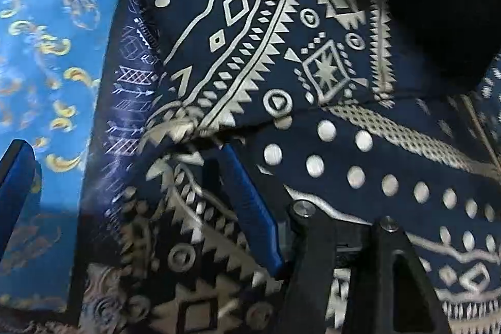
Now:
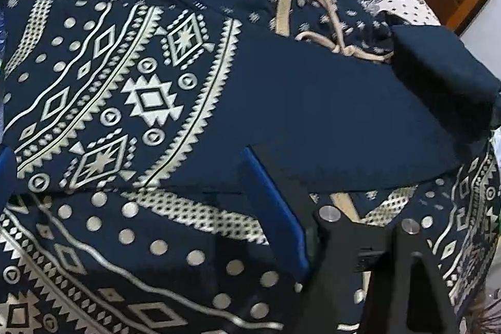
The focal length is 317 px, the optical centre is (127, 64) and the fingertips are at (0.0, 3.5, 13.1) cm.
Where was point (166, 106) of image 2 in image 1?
[351, 9]
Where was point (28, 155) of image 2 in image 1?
[236, 69]
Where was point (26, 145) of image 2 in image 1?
[226, 57]
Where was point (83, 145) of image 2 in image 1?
[295, 51]
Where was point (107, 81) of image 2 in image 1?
out of view
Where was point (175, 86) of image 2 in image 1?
out of view
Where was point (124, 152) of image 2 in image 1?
[340, 58]
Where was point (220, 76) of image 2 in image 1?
out of view
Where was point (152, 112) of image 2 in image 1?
[342, 14]
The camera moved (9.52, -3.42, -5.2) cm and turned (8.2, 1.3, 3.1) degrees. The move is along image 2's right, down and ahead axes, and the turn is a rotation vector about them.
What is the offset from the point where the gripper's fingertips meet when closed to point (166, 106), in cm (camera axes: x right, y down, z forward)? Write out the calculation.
Match in image 1: (351, 9)
Lens distortion: too large to triangulate
Depth ≈ 19.6 cm
Right of the camera = (x - centre x) × depth / focal length = (166 - 127) × 19.6 / 317 = 2.4 cm
Down from the camera = (y - centre y) × depth / focal length = (106 - 64) × 19.6 / 317 = 2.6 cm
Offset = (right, down, depth) - fingertips = (2.4, 2.6, 19.6) - (0.0, 3.5, 13.1) = (2.4, -0.9, 6.5) cm
Is that point where the fingertips would close? no
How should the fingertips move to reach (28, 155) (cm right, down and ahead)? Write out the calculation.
Match in image 1: (236, 69)
Lens distortion: small
Without the rotation = (236, 69) rotated by (-8.2, -1.3, -3.1) degrees = (231, 109)
Parallax in x = 231 - 28 = 203 px
Pixels from centre = 231 - 127 = 104 px
Depth = (focal length × move right - pixels from centre × move ahead) / parallax = (317 × 9.52 - 104 × (-5.2)) / 203 = (3017.84 - (-540.8)) / 203 = 3558.64 / 203 = 17.5 cm
Right of the camera ≈ -5.9 cm
Down from the camera ≈ 5.4 cm
Offset = (right, down, depth) - fingertips = (-5.9, 5.4, 17.5) - (0.0, 3.5, 13.1) = (-5.9, 1.9, 4.4) cm
Is that point where the fingertips would close? no
